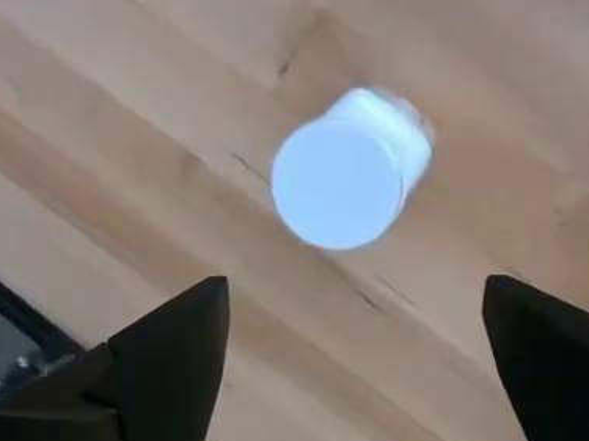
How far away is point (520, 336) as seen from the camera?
9.1 centimetres

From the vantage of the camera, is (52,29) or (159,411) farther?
(52,29)

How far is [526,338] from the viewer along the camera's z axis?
89mm

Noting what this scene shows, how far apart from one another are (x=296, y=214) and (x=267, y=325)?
12.5cm

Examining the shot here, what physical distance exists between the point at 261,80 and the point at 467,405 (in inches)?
7.11

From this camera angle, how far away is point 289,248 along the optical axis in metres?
0.25

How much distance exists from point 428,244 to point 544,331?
0.15 meters

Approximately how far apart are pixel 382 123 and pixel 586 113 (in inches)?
3.80

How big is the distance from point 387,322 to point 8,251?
0.23 m

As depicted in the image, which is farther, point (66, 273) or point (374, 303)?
point (66, 273)

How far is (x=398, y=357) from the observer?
247 mm

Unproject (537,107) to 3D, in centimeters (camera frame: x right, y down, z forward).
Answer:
(9.7, -4.5, 20.0)

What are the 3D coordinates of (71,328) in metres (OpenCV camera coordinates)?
(-0.132, 0.064, 0.310)

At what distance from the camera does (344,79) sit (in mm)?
222

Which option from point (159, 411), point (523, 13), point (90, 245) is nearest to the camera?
point (159, 411)

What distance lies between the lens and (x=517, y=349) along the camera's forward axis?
92 mm

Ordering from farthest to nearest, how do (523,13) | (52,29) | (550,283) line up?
1. (52,29)
2. (550,283)
3. (523,13)

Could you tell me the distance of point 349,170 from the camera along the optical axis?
14.7cm

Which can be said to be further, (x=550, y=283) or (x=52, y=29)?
(x=52, y=29)

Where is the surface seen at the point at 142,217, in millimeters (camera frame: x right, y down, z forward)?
(-80, -2, 274)

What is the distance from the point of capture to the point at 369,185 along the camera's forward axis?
0.15m

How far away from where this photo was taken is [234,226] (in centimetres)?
25.7

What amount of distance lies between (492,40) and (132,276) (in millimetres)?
214
